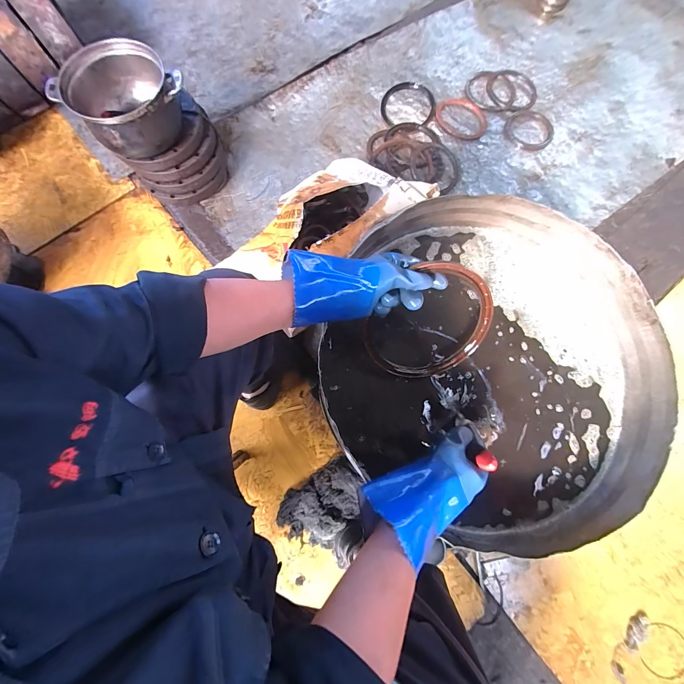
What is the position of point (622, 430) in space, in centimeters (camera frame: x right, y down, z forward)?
(49.3, 15.6, 54.0)

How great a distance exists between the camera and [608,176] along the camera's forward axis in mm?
932

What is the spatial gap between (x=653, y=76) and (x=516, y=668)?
5.647 feet

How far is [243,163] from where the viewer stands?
0.960 metres

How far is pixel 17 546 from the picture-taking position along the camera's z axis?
16.6 centimetres

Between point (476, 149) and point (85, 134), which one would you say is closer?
point (476, 149)

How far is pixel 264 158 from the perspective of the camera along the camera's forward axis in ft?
3.151

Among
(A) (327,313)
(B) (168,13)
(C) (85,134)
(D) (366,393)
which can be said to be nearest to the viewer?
(A) (327,313)

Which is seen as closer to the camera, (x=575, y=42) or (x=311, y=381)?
(x=311, y=381)

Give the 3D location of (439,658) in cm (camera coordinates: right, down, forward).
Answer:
(12.2, 39.7, 38.7)

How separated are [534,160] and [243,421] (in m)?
1.152

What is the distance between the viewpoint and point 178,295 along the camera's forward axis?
317 mm

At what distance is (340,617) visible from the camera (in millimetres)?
291

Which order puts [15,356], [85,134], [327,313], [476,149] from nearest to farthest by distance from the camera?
[15,356], [327,313], [476,149], [85,134]

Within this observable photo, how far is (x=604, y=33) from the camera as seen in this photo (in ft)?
3.275

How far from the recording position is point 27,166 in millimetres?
962

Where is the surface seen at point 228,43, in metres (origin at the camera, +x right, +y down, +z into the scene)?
(-0.410, -1.077, 1.111)

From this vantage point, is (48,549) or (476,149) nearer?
(48,549)

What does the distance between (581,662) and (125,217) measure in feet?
5.496

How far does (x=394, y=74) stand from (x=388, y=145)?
10.80 inches

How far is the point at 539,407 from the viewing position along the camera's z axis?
21.54 inches

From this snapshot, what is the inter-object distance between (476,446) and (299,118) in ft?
3.526

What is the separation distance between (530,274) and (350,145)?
70.0 cm
